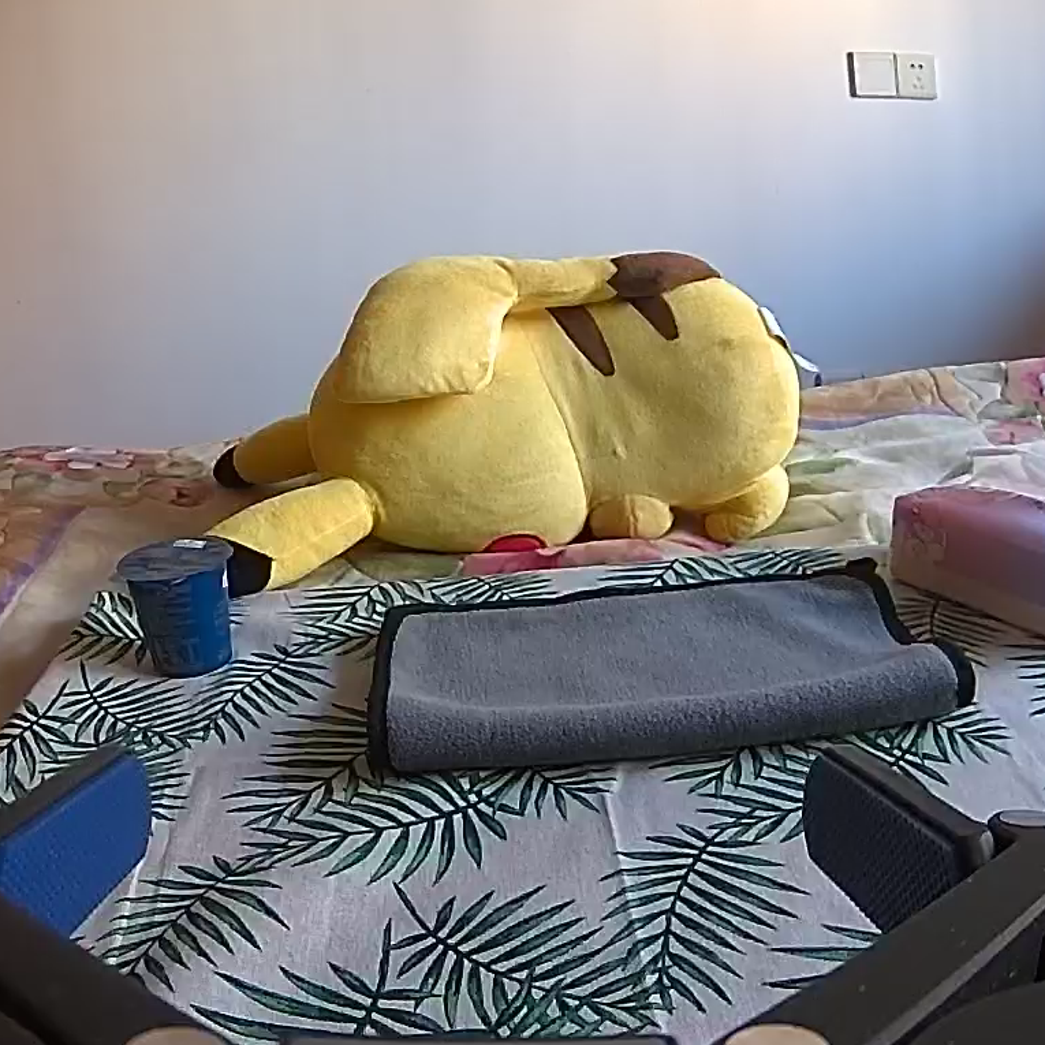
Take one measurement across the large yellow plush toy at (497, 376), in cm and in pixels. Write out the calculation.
True size ≈ 21.6 cm
Edge pixels: (485, 257), (514, 533)
Apparent size = √((514 - 485)² + (533 - 257)²) = 278 px
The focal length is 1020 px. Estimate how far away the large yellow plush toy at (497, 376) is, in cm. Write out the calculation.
Distance from the camera = focal length × true size / apparent size = 1020 × 21.6 / 278 = 79.3 cm
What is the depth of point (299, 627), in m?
0.63
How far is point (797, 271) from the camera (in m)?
1.75
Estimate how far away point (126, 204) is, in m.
1.72
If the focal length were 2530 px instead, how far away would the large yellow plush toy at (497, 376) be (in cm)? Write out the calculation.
Distance from the camera = focal length × true size / apparent size = 2530 × 21.6 / 278 = 196.6 cm
